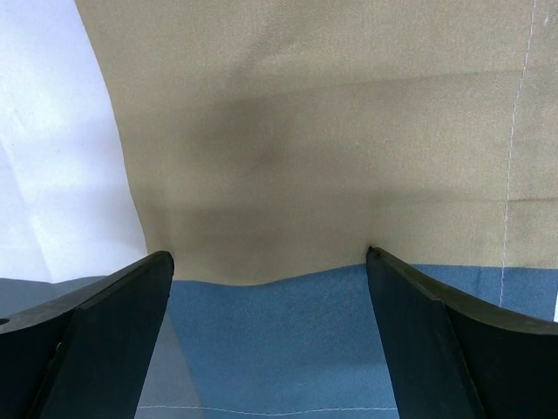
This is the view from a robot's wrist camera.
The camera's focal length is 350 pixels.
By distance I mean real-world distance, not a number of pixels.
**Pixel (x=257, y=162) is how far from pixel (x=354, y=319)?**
Approximately 8.7 centimeters.

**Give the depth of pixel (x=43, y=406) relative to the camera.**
The depth is 6.9 centimeters.

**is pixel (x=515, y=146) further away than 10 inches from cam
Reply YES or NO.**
NO.

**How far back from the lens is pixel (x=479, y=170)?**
Its depth is about 13.2 centimeters.

